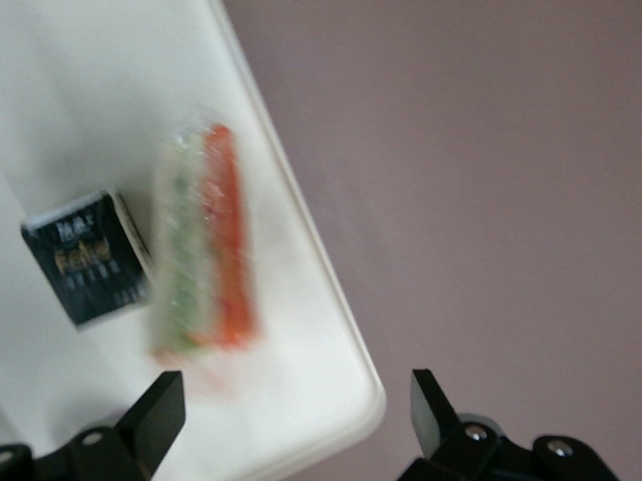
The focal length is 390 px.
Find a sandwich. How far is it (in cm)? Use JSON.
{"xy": [206, 242], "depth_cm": 22.7}
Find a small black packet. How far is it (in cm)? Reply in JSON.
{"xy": [85, 259], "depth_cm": 23.0}
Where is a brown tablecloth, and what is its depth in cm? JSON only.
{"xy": [482, 180], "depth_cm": 29.7}
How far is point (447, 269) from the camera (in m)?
0.305
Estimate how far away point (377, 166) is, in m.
0.281
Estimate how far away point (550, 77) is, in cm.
29.2
